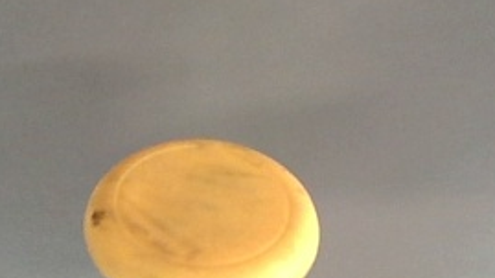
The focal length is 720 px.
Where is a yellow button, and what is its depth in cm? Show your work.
Pixel: (201, 227)
Endpoints: (85, 228), (317, 228)
Span in the image = 317 − 85 = 232 px
True span ≈ 3.9 cm
Distance = focal length × true span ÷ span in the image = 720 × 3.9 ÷ 232 = 12.1 cm
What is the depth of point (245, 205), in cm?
12.1
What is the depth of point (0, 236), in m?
0.233
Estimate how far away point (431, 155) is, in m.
0.217
